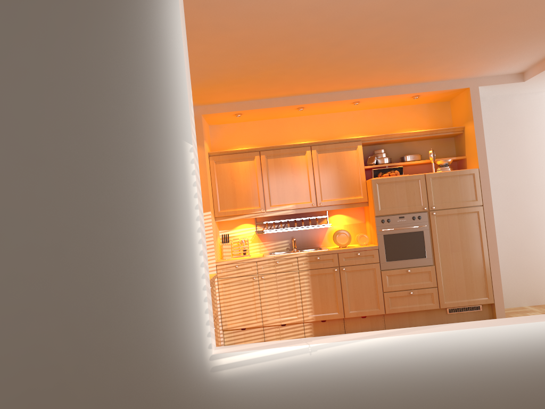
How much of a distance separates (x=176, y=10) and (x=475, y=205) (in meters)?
4.41

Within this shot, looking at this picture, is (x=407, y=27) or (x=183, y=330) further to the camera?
(x=407, y=27)

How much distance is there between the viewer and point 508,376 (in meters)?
1.65

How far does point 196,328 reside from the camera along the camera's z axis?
5.44 feet

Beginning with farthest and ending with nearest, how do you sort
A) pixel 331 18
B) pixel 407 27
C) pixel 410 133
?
pixel 410 133 → pixel 407 27 → pixel 331 18

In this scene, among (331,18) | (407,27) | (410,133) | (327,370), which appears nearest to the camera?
(327,370)

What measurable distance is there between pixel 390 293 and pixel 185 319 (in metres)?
3.91

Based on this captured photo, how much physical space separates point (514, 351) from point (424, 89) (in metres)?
4.11

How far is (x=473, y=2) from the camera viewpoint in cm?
325

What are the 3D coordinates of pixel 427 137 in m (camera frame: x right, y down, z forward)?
(1.84, -0.80, 5.63)

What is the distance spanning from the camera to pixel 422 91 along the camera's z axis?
5251 mm

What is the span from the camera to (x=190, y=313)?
1661 millimetres

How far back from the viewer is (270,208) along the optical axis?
549 cm

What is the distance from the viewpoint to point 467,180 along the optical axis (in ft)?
17.1

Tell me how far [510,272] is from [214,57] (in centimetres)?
440

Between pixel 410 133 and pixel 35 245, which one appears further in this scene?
pixel 410 133

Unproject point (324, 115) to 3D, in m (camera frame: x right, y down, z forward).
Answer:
(0.64, -1.11, 5.85)

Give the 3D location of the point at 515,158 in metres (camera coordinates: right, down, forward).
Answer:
(3.00, -0.57, 5.82)

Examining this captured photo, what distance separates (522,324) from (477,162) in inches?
156

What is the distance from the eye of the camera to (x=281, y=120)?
5855 millimetres

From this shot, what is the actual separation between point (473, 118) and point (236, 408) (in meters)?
4.60

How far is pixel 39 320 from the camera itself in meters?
1.66

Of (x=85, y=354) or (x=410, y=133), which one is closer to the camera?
(x=85, y=354)
